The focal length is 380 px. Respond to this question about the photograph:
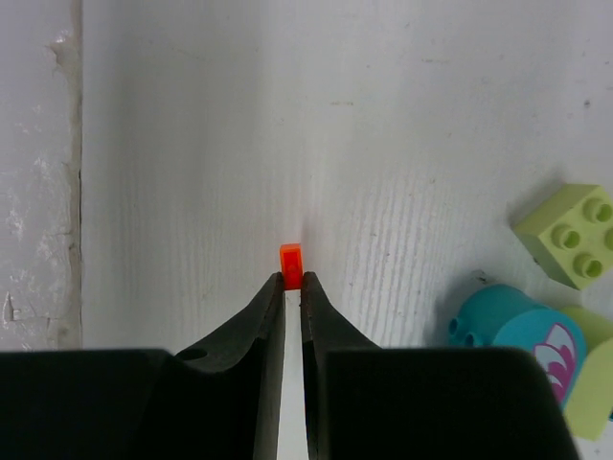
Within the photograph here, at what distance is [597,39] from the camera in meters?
0.157

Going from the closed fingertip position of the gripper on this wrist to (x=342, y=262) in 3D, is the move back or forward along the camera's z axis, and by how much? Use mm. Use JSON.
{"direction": "forward", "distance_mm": 22}

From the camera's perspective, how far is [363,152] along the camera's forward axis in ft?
0.536

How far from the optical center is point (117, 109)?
6.23 inches

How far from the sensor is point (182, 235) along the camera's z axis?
0.548 ft

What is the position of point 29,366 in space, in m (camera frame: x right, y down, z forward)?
(-0.025, 0.012, 0.033)

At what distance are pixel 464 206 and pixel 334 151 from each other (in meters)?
0.062

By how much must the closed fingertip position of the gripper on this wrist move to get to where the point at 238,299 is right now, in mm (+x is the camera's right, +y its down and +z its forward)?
(-27, 11, 23)

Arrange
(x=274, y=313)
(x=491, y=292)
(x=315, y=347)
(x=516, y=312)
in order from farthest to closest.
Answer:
(x=491, y=292) → (x=516, y=312) → (x=274, y=313) → (x=315, y=347)

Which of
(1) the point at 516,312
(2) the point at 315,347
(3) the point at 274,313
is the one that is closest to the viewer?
(2) the point at 315,347

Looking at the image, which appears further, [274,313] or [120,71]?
[120,71]

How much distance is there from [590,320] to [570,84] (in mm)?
102

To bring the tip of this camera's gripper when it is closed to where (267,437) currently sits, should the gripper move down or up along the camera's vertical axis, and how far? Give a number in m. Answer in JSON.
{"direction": "down", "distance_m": 0.028}

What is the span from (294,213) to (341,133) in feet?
0.130

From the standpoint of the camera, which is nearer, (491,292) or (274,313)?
(274,313)

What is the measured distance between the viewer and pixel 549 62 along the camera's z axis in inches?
6.24

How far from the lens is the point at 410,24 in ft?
0.510

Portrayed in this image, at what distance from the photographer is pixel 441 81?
159mm

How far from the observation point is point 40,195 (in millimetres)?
161

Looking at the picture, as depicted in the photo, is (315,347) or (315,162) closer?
(315,347)

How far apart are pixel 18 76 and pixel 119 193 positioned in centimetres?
6.0

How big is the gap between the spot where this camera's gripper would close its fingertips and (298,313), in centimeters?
3.1

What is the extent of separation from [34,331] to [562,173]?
0.814 feet

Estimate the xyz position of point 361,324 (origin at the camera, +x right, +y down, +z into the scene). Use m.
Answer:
(0.025, 0.042, 0.176)

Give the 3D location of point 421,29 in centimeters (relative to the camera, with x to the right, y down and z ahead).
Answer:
(4.7, -8.4, 15.6)

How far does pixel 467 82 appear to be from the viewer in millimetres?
159
